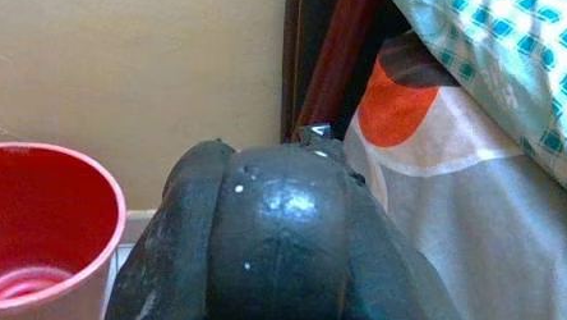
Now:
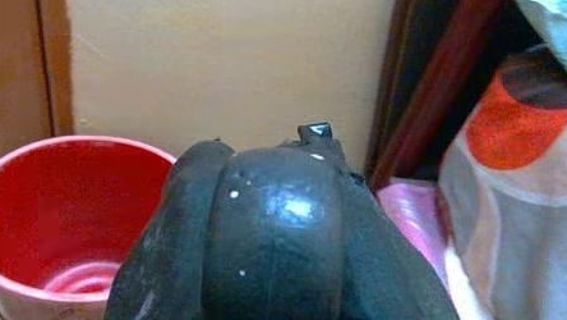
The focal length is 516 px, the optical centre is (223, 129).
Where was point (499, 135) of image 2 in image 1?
[383, 114]
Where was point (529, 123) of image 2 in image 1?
[404, 102]
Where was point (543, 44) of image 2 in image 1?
[411, 28]
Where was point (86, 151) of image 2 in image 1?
[2, 159]
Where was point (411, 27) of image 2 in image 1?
[303, 17]
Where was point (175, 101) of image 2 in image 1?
[87, 102]
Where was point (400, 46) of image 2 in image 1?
[295, 35]
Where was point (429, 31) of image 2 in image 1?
[319, 19]
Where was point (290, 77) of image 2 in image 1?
[197, 71]
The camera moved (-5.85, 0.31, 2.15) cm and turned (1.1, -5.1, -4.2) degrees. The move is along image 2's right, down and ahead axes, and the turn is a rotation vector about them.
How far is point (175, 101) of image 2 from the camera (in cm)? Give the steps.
Match in image 1: (87, 102)
Lens distortion: small
Without the rotation = (87, 102) rotated by (-1.1, 5.1, 4.2) degrees = (137, 104)
Shift in x = 137 - 175 = -38 px
Pixels from centre = 137 - 223 = -86 px
Depth = (focal length * move right - pixels from centre * move ahead) / shift = (516 * (-5.85) - (-86) * 2.15) / (-38) = (-3018.6 - (-184.9)) / (-38) = -2833.7 / (-38) = 74.6 cm
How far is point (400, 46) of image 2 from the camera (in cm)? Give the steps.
Match in image 1: (295, 35)
Lens distortion: small
Without the rotation = (295, 35) rotated by (-1.1, 5.1, 4.2) degrees = (349, 51)
Shift in x = 349 - 400 = -51 px
Pixels from centre = 349 - 223 = 126 px
Depth = (focal length * move right - pixels from centre * move ahead) / shift = (516 * (-5.85) - 126 * 2.15) / (-51) = (-3018.6 - 270.9) / (-51) = -3289.5 / (-51) = 64.5 cm
